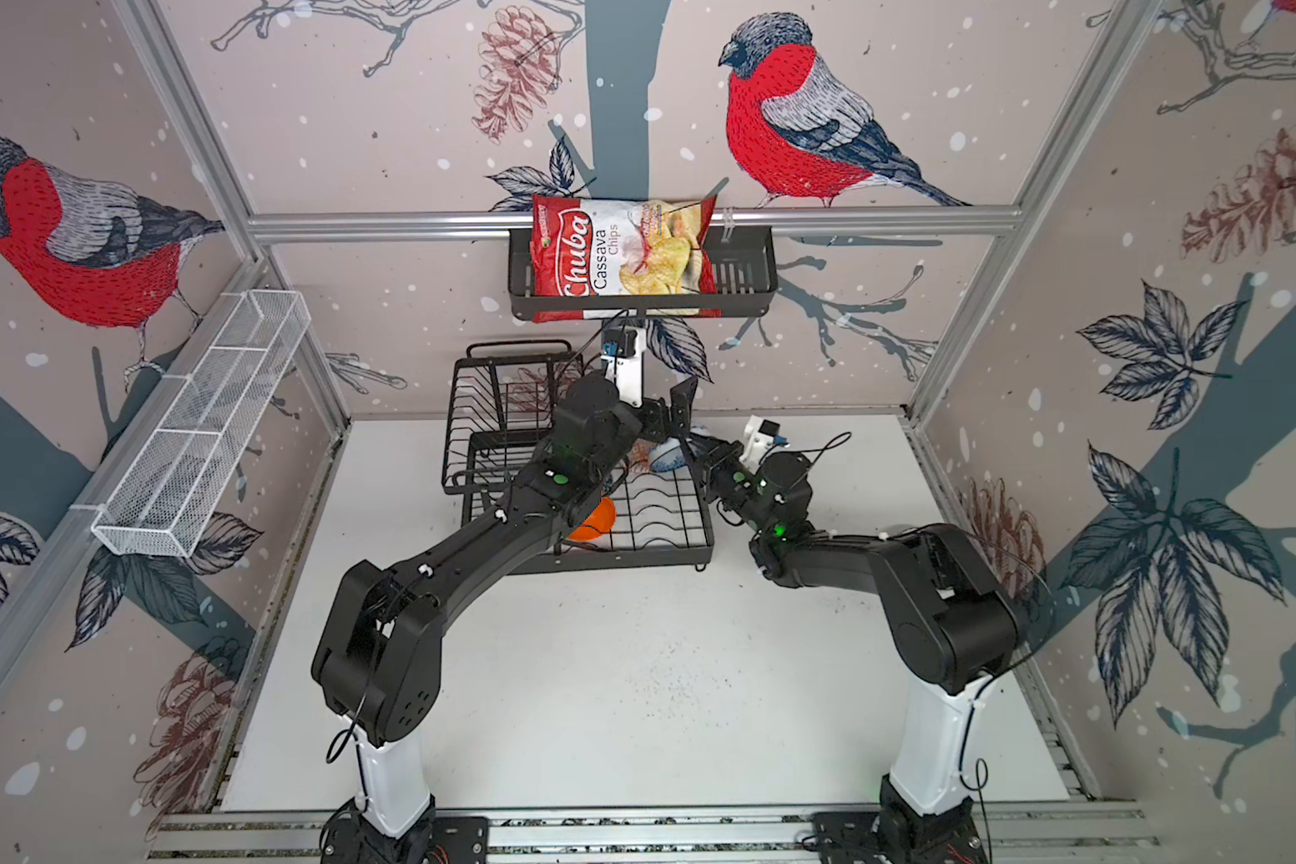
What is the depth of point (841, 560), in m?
0.660
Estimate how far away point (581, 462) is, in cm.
65.4
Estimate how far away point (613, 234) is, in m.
0.894
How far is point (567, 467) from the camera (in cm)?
66.0
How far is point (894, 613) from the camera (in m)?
0.562
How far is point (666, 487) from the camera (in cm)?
110.0
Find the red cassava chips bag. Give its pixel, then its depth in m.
(581, 246), 0.905 m
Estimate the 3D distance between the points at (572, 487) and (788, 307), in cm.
68.4
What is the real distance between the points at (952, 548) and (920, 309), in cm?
70.0
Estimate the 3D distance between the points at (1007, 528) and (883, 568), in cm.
63.0
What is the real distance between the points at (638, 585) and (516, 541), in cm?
45.2
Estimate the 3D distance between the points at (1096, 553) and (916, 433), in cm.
49.7
